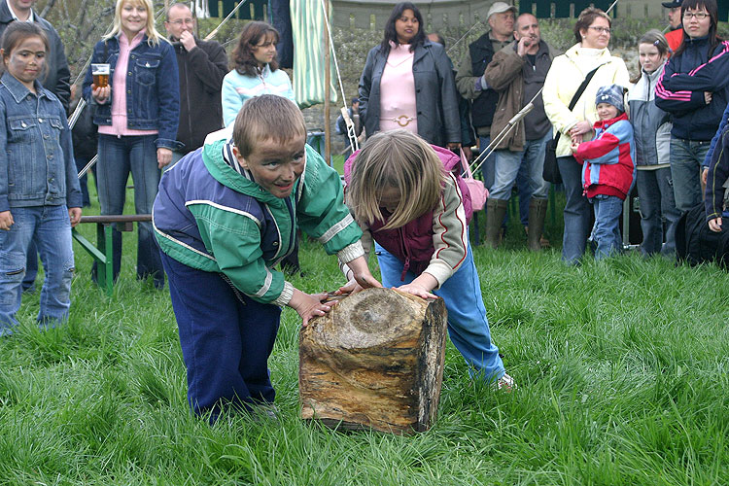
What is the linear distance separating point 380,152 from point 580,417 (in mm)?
1257

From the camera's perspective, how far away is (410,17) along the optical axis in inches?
244

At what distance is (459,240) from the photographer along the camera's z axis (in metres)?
3.02

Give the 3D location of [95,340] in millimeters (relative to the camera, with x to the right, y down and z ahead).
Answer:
(-1514, 550, 4156)

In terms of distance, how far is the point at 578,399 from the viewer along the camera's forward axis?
3113 millimetres

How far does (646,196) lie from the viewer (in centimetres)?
615

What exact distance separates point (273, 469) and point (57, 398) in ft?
4.48

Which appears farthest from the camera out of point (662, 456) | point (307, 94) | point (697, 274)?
point (307, 94)

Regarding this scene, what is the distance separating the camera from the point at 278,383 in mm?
3479

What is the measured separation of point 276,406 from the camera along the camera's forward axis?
3.17m

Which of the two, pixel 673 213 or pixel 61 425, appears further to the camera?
pixel 673 213

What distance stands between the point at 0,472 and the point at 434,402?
1609 millimetres

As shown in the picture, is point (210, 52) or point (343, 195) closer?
point (343, 195)

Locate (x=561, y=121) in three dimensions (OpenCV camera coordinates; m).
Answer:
(1.63, -1.01, 6.09)

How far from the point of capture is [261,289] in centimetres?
271

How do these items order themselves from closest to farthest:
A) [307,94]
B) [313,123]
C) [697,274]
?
1. [697,274]
2. [307,94]
3. [313,123]

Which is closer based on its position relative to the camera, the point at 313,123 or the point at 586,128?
the point at 586,128

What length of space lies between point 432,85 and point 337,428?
410 cm

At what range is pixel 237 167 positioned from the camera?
2.64m

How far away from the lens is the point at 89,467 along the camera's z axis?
8.78 feet

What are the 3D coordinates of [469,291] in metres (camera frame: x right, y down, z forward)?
(0.47, 0.22, 3.32)

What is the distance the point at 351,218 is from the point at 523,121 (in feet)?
13.9

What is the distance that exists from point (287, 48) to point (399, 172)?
511cm
